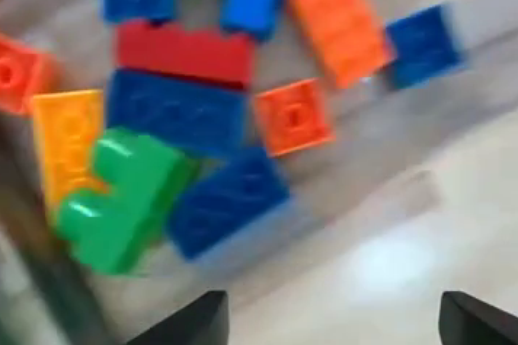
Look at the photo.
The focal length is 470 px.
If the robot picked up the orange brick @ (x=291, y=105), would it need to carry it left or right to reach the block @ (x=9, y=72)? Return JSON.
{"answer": "left"}
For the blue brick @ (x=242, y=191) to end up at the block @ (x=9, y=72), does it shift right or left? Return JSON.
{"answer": "left"}
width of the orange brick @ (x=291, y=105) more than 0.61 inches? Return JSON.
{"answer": true}
